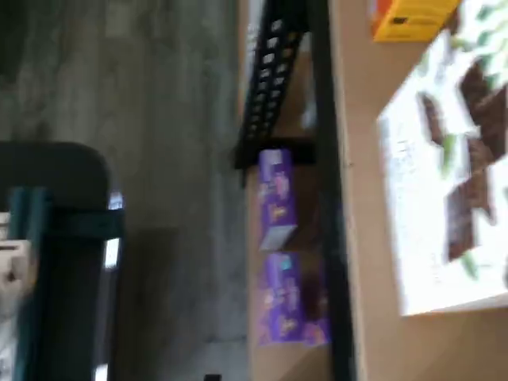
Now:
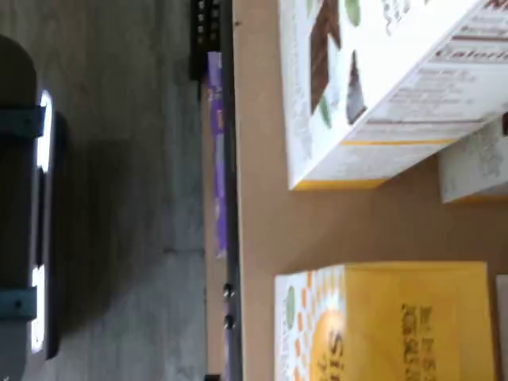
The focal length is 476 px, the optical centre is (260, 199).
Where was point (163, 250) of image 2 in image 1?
[207, 337]
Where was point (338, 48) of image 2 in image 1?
[491, 224]
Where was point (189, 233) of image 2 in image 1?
[232, 320]
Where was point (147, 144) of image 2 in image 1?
[193, 230]
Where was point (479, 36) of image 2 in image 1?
out of view
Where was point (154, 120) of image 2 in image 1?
[200, 208]
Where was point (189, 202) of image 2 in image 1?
[232, 288]
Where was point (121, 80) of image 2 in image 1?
[170, 171]
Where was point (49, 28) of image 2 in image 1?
[105, 123]
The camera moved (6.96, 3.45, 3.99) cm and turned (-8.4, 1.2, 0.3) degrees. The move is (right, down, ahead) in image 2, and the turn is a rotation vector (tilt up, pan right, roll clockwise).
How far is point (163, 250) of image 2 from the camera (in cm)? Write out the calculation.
Same point in image 1: (207, 337)
Lens distortion: small
Corrected for the turn = (207, 337) rotated by (8.4, -1.2, -0.3) degrees = (199, 264)
Shift in x = 199 − 163 = 36 px
Pixels from centre = 199 − 260 = -61 px
Depth = (focal length × move right − pixels from centre × move ahead) / shift = (476 × 6.96 − (-61) × 3.99) / 36 = (3312.96 − (-243.39)) / 36 = 3556.35 / 36 = 98.8 cm
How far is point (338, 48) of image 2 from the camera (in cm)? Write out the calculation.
Same point in image 1: (491, 224)
Lens distortion: small
Corrected for the turn = (491, 224) rotated by (8.4, -1.2, -0.3) degrees = (479, 153)
Shift in x = 479 − 338 = 141 px
Pixels from centre = 479 − 260 = 219 px
Depth = (focal length × move right − pixels from centre × move ahead) / shift = (476 × 6.96 − 219 × 3.99) / 141 = (3312.96 − 873.81) / 141 = 2439.15 / 141 = 17.3 cm
